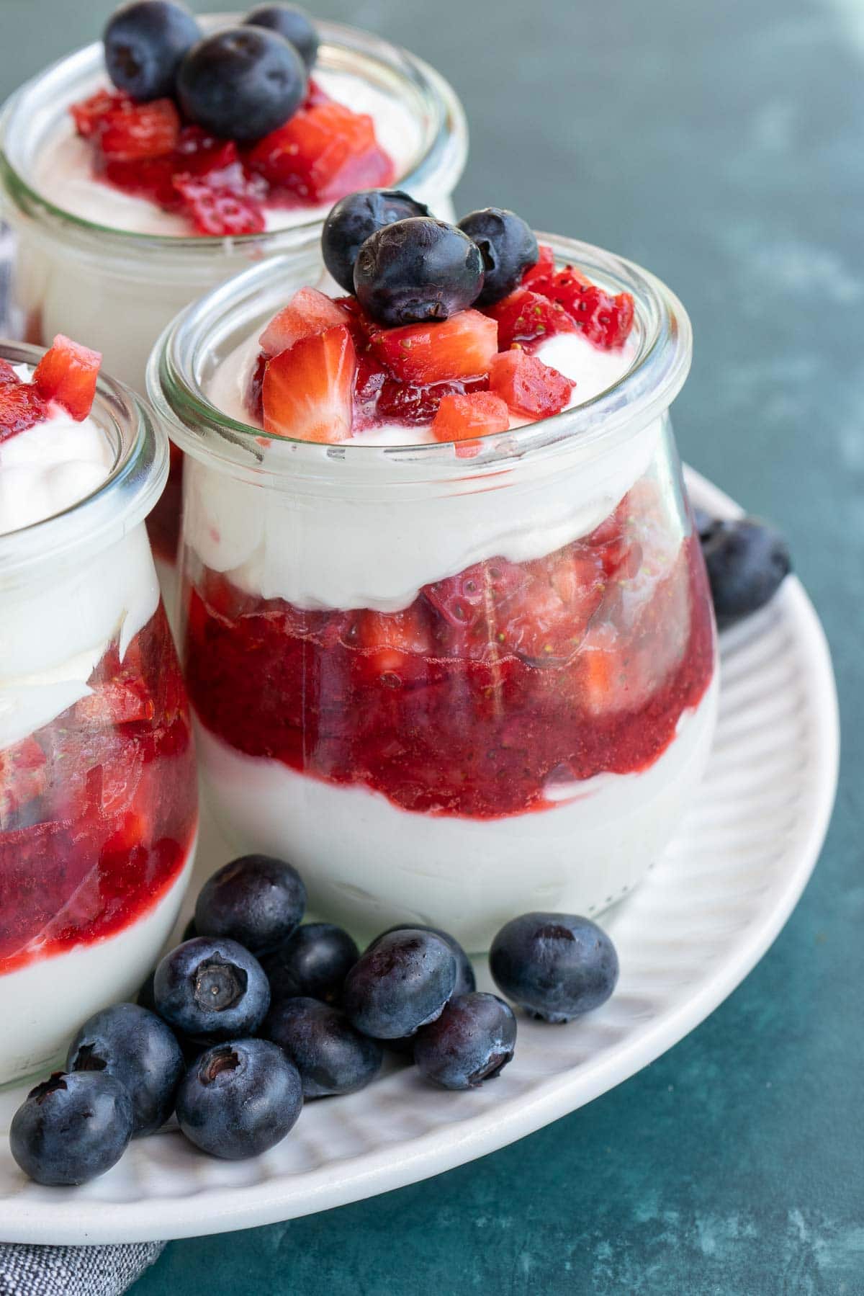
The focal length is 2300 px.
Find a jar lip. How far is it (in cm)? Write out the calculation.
Position in the image: (415, 457)
Opposite edges: (150, 399), (687, 372)
Size in the image = √((687 − 150)² + (399 − 372)²) = 538 px
True size ≈ 6.8 cm
Distance = focal length × true size ÷ size in the image = 2300 × 6.8 ÷ 538 = 29.1 cm
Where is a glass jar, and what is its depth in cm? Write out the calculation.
Position in the image: (443, 634)
Opposite edges: (257, 271), (583, 908)
Size in the image = √((583 − 257)² + (908 − 271)²) = 716 px
True size ≈ 9.3 cm
Distance = focal length × true size ÷ size in the image = 2300 × 9.3 ÷ 716 = 29.9 cm
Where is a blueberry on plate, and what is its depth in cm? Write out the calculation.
Position in the image: (132, 1059)
Opposite edges: (96, 1012), (171, 1111)
Size in the image = √((171 − 96)² + (1111 − 1012)²) = 124 px
True size ≈ 1.6 cm
Distance = focal length × true size ÷ size in the image = 2300 × 1.6 ÷ 124 = 29.7 cm
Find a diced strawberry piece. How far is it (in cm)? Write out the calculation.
Position in the image: (322, 154)
Opposite edges: (249, 155), (385, 153)
Size in the image = √((385 − 249)² + (155 − 153)²) = 136 px
True size ≈ 2.1 cm
Distance = focal length × true size ÷ size in the image = 2300 × 2.1 ÷ 136 = 35.5 cm
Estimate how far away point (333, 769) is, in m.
0.303
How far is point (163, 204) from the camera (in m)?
0.349
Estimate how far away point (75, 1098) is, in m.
0.277
